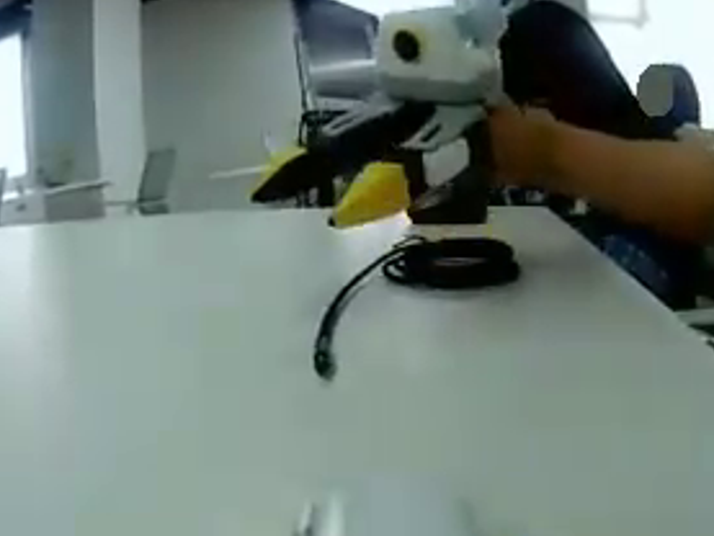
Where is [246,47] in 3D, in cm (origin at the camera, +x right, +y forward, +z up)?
(-106.4, 483.8, 211.2)

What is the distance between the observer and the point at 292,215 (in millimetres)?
787

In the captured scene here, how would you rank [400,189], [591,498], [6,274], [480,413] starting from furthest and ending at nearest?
[6,274], [400,189], [480,413], [591,498]

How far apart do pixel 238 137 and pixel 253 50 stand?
0.863 m

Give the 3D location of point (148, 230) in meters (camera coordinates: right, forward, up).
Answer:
(-0.295, 0.731, 0.056)

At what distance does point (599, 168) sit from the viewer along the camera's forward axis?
1.336ft

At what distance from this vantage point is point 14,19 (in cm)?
463.5

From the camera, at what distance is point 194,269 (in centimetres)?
46.9

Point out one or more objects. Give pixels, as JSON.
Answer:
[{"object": "cable", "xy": [395, 269]}]

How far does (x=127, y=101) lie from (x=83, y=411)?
4673mm

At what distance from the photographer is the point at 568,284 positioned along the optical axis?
0.364m

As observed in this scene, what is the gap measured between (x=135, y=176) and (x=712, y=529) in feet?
15.737

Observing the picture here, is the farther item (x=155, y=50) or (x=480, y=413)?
(x=155, y=50)

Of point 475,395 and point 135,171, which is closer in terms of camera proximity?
point 475,395

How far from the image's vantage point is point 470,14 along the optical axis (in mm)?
327

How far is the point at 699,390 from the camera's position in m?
0.195

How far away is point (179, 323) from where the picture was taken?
319 mm

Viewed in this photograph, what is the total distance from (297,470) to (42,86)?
15.684 feet
